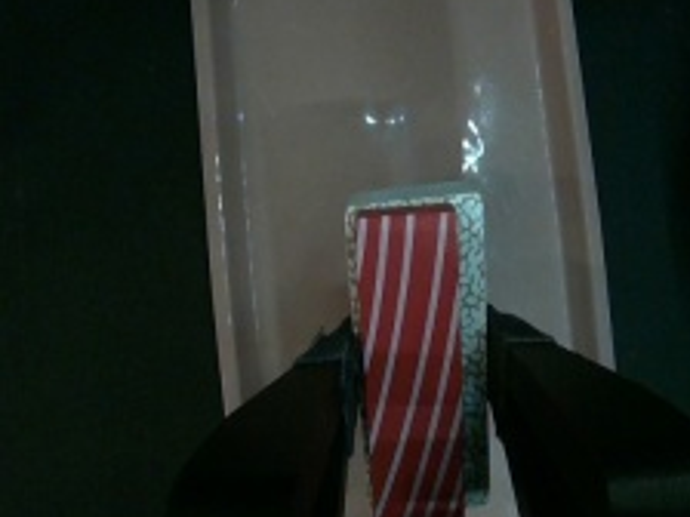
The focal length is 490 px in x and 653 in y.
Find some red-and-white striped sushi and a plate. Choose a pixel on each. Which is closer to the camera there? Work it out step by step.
Red-and-white striped sushi: at (417, 383), depth ~ 11.3 cm
Plate: at (371, 13), depth ~ 22.2 cm
Depths: 11.3 < 22.2
Closer to the camera: red-and-white striped sushi
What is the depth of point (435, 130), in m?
0.222
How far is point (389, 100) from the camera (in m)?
0.220
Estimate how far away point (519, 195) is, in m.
0.224
